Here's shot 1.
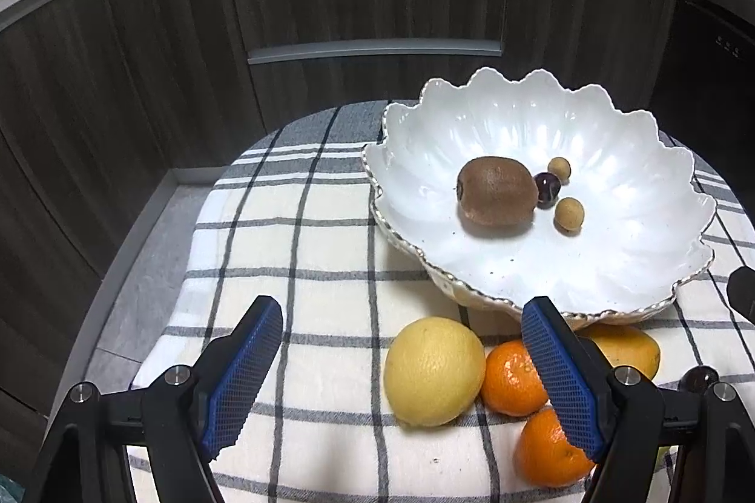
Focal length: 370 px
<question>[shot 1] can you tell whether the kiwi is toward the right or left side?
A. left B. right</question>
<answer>B</answer>
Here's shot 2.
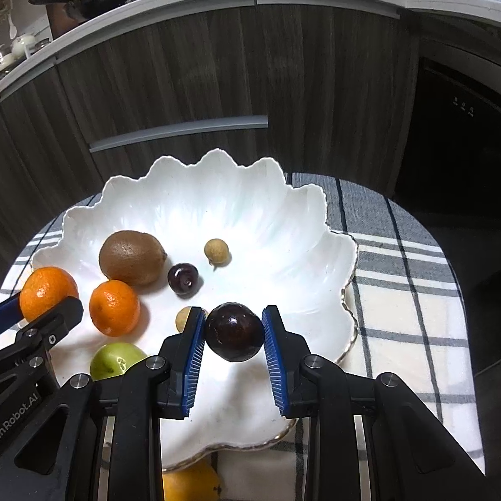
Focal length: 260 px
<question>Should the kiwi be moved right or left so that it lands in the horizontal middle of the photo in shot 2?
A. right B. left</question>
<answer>A</answer>
